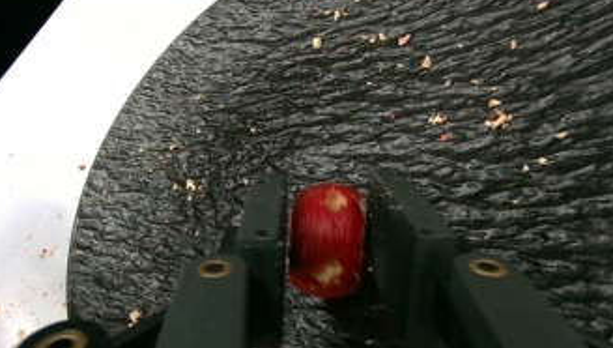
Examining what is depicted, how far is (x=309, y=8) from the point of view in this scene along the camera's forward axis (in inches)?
7.05

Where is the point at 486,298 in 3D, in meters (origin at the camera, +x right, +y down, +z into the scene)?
(0.027, 0.018, 0.060)

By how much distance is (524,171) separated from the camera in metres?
0.10

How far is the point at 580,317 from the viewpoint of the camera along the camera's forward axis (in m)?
0.08

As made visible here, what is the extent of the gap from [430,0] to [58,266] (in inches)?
8.49

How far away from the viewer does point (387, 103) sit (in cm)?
13.9

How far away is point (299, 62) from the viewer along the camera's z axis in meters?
0.17

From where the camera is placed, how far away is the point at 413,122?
130 millimetres

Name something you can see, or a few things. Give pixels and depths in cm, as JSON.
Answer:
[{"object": "plate", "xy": [462, 100], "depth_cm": 12.3}]

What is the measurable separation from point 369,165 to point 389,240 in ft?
0.16

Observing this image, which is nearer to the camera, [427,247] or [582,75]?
[427,247]

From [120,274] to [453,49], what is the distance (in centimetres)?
14.5

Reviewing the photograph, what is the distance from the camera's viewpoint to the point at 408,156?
0.411 feet

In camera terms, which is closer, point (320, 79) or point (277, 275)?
point (277, 275)

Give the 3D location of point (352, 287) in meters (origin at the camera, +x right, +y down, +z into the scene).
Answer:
(0.011, 0.026, 0.095)

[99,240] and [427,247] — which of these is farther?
[99,240]

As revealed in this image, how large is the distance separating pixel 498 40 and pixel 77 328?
0.423ft

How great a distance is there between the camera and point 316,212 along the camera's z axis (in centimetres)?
9.8
